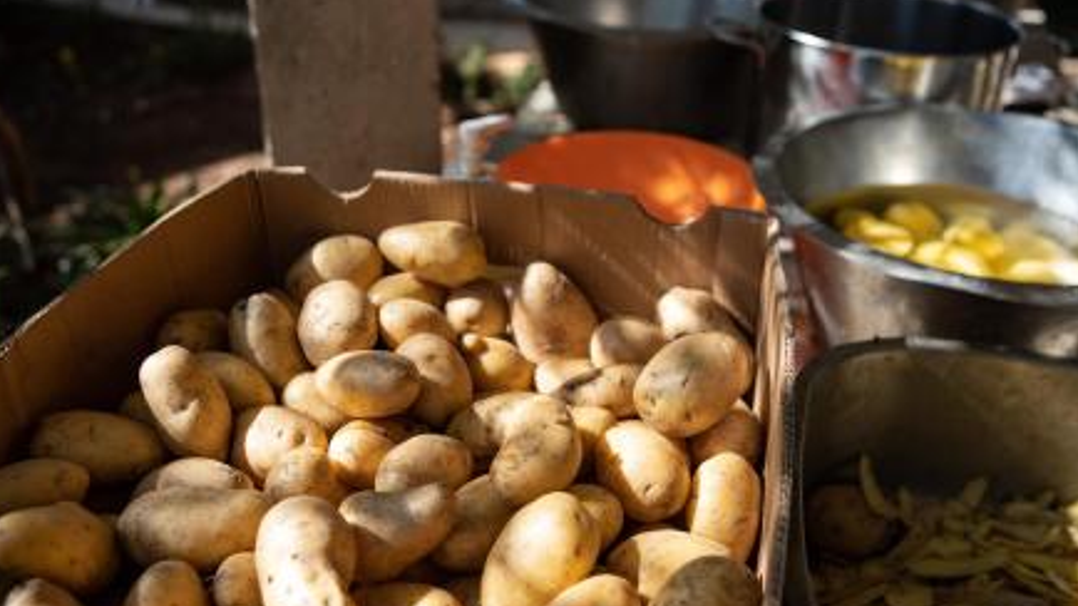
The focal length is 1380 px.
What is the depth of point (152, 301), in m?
0.982
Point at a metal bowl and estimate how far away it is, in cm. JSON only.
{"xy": [644, 45], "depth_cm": 141.1}
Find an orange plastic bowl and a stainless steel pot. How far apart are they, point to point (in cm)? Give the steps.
Orange plastic bowl: at (639, 172), depth ~ 128.2 cm
Stainless steel pot: at (875, 53), depth ~ 124.9 cm
Difference across the image ~ 23.5 cm
Depth difference = 128.2 - 124.9 = 3.3 cm
Straight-line distance = sqrt(difference across the image**2 + depth difference**2) = sqrt(23.5**2 + 3.3**2) = 23.7 cm
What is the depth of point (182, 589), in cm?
81.8
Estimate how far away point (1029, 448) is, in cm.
101.7
